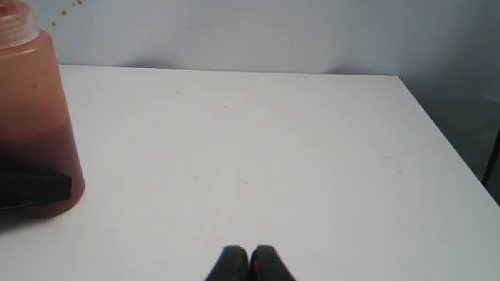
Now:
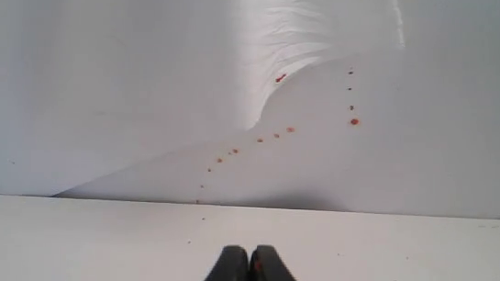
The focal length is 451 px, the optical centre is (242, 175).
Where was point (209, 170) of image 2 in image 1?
[54, 24]
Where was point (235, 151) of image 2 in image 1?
[79, 2]
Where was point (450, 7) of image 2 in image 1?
out of view
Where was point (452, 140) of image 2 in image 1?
[273, 0]
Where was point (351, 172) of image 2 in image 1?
[192, 31]
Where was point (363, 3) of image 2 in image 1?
out of view
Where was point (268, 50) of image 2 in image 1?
out of view
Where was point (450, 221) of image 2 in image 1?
[273, 80]
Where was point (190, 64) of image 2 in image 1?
out of view
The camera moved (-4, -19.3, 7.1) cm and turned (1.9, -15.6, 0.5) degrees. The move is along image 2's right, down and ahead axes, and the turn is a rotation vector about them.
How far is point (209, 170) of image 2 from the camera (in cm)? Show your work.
In image 1: (54, 24)
Lens distortion: small
Without the rotation = (54, 24) rotated by (-1.9, 15.6, -0.5) degrees = (186, 51)
Parallax in y = 51 - 170 = -119 px
Pixels from centre = 51 - 175 = -124 px
Depth = (focal length * move down - pixels from centre * move ahead) / parallax = (451 * (-19.3) - (-124) * 7.1) / (-119) = (-8704.3 - (-880.4)) / (-119) = -7823.9 / (-119) = 65.7 cm
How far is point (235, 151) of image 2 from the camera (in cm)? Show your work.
In image 1: (79, 2)
Lens distortion: small
Without the rotation = (79, 2) rotated by (-1.9, 15.6, -0.5) degrees = (208, 29)
Parallax in y = 29 - 151 = -122 px
Pixels from centre = 29 - 175 = -146 px
Depth = (focal length * move down - pixels from centre * move ahead) / parallax = (451 * (-19.3) - (-146) * 7.1) / (-122) = (-8704.3 - (-1036.6)) / (-122) = -7667.7 / (-122) = 62.9 cm
